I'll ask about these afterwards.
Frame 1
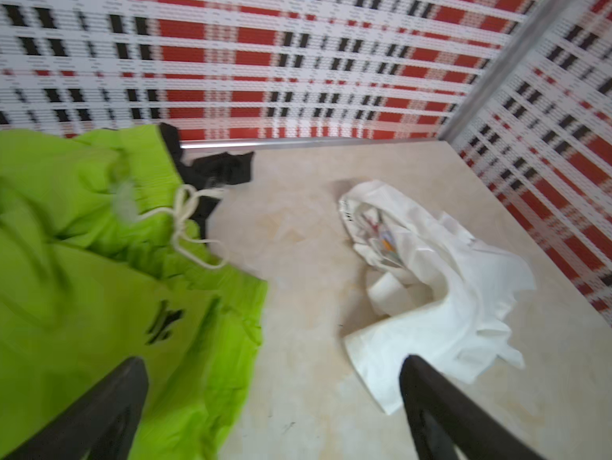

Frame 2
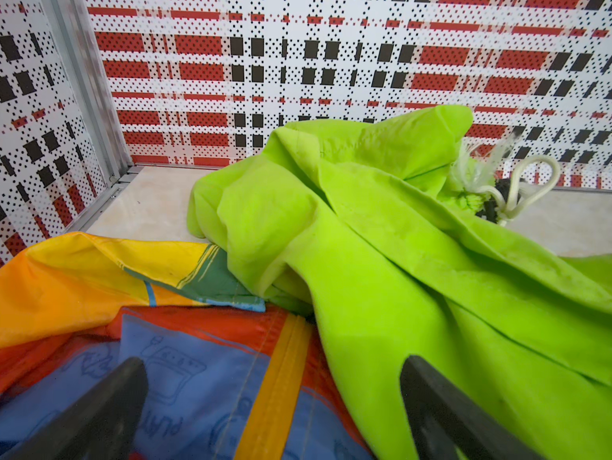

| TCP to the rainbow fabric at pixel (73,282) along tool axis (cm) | 6.6 |
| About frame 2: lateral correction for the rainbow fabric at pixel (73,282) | left |
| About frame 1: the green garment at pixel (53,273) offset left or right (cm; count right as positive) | -18.0 |
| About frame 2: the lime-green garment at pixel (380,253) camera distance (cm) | 15.5 |
